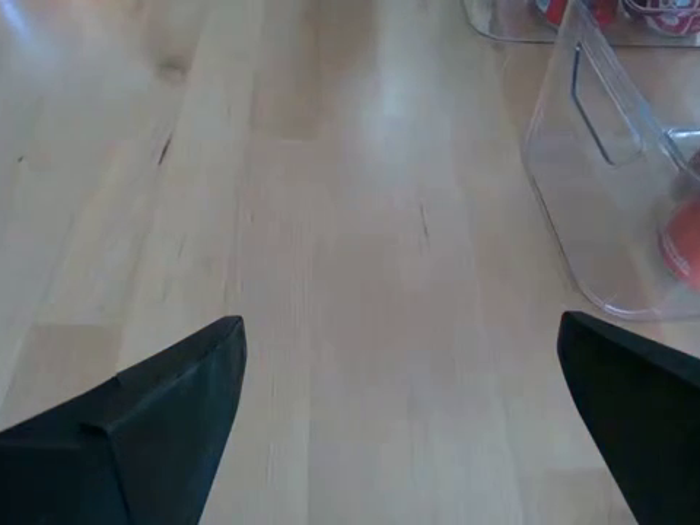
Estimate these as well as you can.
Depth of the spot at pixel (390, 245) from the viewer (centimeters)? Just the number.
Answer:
27.6
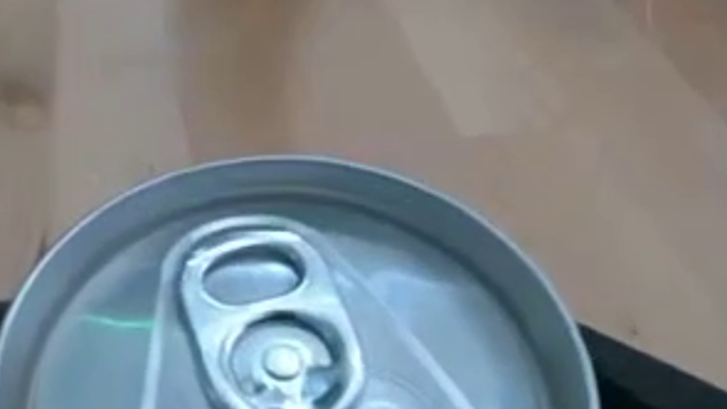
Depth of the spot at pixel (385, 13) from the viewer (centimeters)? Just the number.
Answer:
34.8
